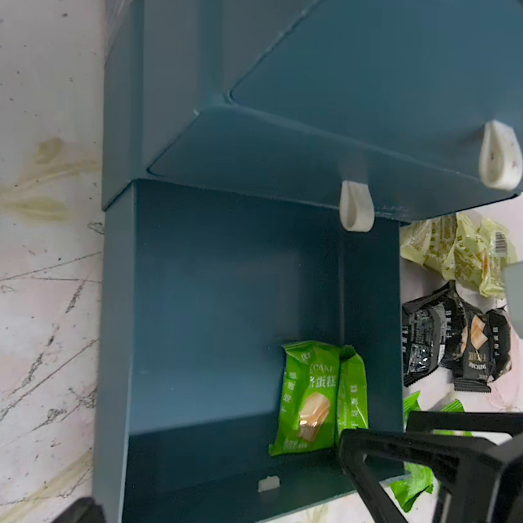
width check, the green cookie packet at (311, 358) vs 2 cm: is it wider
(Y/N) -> Y
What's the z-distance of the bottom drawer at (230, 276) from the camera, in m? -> I'd estimate 0.288 m.
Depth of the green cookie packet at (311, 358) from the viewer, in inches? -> The depth is 11.8 in.
